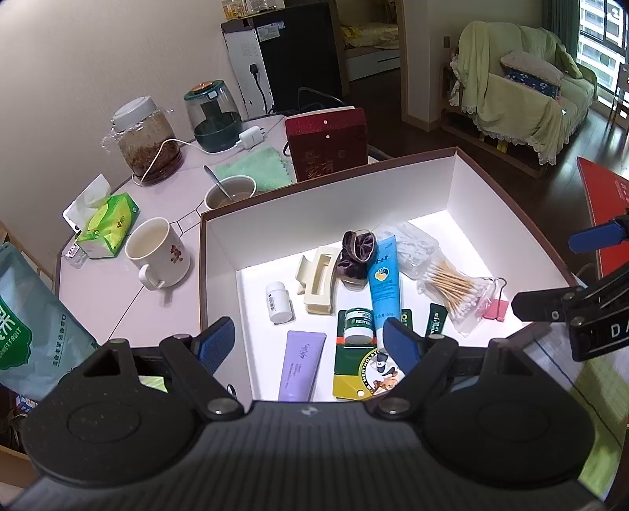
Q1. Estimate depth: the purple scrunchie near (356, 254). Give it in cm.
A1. 33.8 cm.

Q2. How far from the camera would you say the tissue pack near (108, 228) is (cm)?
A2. 49.1 cm.

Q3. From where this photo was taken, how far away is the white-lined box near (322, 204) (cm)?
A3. 36.2 cm.

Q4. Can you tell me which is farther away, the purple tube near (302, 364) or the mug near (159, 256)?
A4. The mug.

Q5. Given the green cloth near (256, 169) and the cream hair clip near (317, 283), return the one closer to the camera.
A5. The cream hair clip.

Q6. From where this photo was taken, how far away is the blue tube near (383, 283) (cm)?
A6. 33.0 cm.

